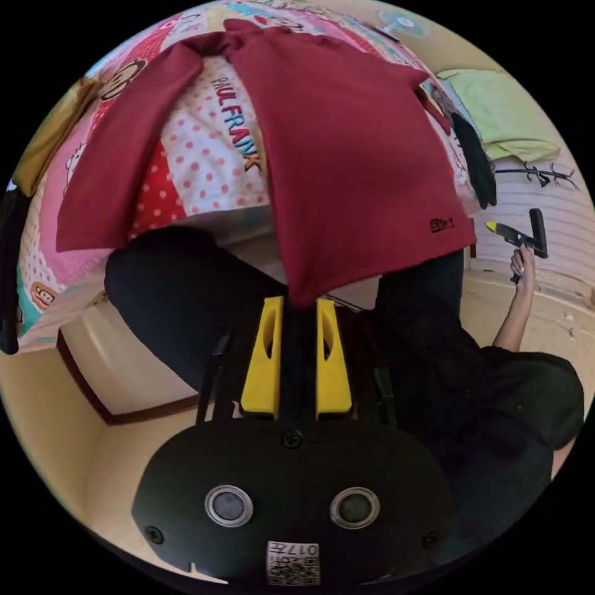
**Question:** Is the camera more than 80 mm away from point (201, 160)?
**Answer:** Yes

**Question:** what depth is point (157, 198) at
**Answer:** Around 118 mm

